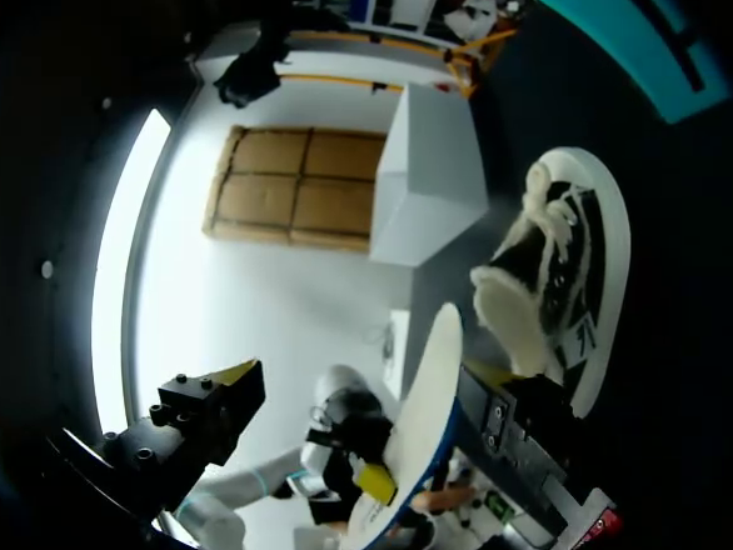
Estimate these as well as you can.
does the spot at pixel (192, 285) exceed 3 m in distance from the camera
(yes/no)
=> No.
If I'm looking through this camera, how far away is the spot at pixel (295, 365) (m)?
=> 1.48 m.
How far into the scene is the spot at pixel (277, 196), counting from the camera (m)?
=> 1.48 m.
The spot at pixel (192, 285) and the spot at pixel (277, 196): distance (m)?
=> 0.81 m.
